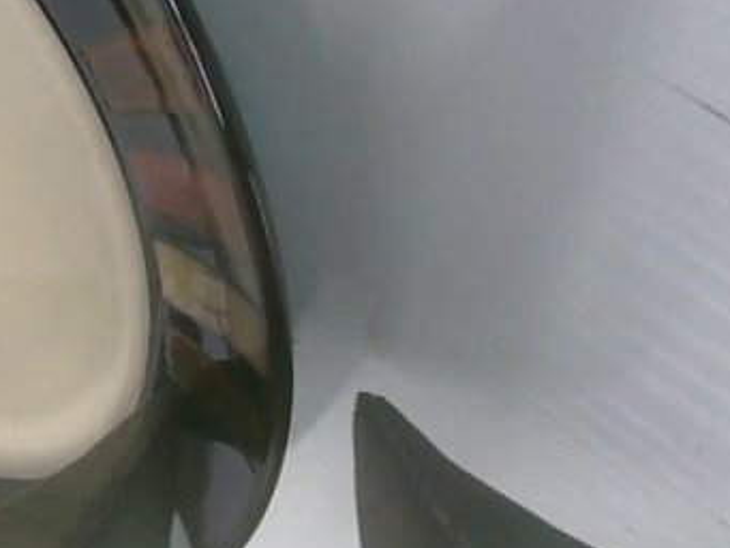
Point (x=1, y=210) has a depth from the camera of 0.158 meters.
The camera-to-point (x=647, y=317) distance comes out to 0.135 meters.
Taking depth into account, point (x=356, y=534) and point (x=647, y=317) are 0.091 meters apart.
